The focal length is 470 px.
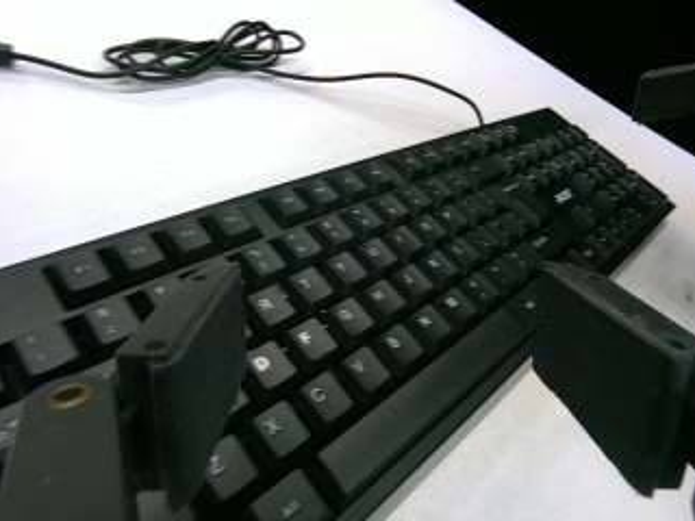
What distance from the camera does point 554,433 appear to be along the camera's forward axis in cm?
19.6

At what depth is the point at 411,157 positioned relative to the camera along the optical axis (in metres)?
0.262

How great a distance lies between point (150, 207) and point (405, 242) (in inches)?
4.52

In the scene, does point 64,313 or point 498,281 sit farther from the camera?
point 498,281

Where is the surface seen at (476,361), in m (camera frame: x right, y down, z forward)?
(0.051, 0.040, 0.186)

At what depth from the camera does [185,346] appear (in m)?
0.071

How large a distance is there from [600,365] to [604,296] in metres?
0.012

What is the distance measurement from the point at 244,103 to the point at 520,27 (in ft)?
1.621

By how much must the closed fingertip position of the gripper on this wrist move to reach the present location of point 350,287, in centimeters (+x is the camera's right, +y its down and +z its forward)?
(-1.0, 0.3, 7.5)

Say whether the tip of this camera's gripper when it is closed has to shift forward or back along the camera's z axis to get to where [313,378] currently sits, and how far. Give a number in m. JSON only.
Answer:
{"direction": "forward", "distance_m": 0.049}

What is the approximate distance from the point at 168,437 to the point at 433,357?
132mm

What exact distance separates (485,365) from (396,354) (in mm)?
39

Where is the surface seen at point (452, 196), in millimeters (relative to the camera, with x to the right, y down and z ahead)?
(57, -35, 254)

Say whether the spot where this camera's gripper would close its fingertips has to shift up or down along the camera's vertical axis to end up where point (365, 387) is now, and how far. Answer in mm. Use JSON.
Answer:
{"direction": "down", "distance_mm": 35}

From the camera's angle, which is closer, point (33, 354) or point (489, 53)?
point (33, 354)

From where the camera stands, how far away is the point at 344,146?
0.293 metres

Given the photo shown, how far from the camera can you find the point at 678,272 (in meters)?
0.317

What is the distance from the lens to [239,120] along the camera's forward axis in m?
0.277

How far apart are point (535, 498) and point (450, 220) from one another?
0.127 metres

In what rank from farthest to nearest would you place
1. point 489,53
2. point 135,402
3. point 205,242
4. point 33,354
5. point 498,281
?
point 489,53
point 498,281
point 205,242
point 33,354
point 135,402

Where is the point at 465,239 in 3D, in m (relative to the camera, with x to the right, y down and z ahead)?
(0.058, -0.010, 0.231)

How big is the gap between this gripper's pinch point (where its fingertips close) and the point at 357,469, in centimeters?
6.4

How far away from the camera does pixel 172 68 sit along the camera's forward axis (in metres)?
0.274

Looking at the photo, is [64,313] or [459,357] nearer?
[64,313]

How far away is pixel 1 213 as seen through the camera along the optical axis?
185mm

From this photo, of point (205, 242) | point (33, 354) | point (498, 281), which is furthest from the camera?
point (498, 281)

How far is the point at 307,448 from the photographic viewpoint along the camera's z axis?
143 mm
